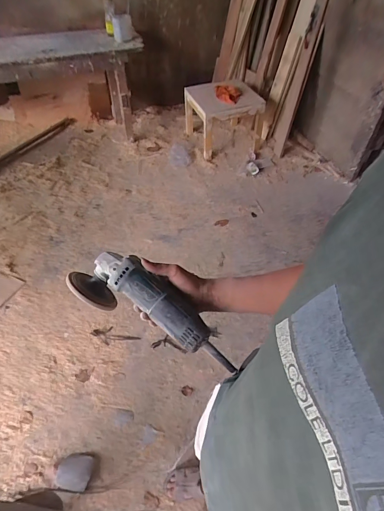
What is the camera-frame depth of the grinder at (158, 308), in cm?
58.8
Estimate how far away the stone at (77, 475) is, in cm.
132.0
